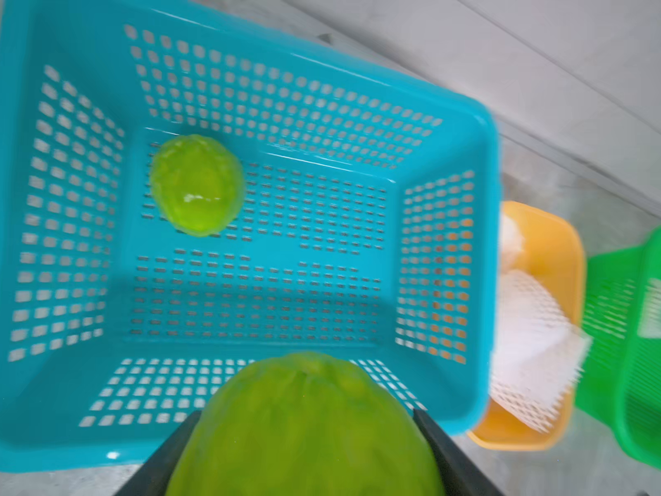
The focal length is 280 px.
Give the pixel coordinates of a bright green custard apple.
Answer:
[305, 429]

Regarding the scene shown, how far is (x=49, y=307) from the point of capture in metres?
0.16

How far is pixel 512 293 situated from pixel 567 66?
265 mm

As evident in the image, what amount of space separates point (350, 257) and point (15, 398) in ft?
0.87

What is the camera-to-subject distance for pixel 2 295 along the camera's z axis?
127 mm

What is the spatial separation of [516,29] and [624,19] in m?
0.09

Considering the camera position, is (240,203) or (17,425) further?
(240,203)

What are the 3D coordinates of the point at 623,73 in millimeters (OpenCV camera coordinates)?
(333, -186, 355)

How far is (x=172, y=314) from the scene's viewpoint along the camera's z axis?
0.775ft

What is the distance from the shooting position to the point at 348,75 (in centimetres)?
20.4

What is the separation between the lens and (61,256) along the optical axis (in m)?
0.17

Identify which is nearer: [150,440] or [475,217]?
[150,440]

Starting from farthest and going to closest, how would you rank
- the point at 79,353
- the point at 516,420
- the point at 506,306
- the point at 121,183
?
the point at 516,420 > the point at 506,306 > the point at 121,183 > the point at 79,353

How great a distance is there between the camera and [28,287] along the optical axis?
0.14m

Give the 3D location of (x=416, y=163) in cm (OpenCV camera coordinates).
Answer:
(8.8, -8.1, 29.9)

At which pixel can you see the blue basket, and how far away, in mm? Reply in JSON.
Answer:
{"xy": [51, 408], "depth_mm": 144}

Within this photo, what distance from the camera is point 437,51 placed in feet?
1.19

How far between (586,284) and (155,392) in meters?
0.52

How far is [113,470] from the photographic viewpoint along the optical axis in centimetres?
21.7
